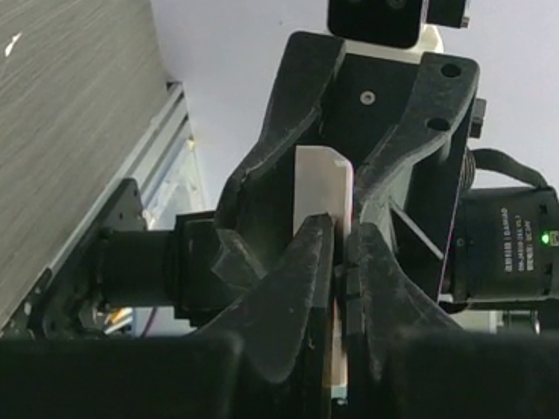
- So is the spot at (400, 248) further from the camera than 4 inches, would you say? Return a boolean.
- True
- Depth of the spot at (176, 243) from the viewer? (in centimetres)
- Roughly 53.4 centimetres.
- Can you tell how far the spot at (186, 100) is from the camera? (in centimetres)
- Roughly 80.6 centimetres.
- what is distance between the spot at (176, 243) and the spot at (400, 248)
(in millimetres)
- Roughly 339 millimetres.
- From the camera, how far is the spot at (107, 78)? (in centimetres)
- Roughly 59.1 centimetres.
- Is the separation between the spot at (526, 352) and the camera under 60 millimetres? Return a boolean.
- True
